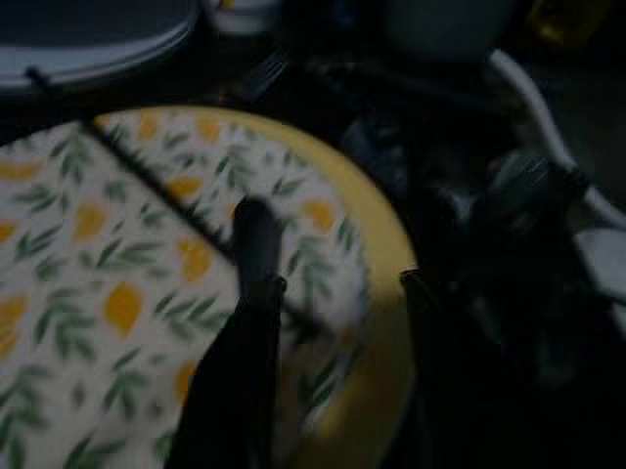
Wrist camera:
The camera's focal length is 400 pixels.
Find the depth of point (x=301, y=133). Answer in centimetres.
Approximately 22.1 cm.
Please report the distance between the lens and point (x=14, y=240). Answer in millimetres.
Approximately 167 mm.
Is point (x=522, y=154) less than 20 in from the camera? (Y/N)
Y.
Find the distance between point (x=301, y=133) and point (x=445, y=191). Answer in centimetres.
Approximately 8.5 cm.
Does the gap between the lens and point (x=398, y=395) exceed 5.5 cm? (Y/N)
Y.
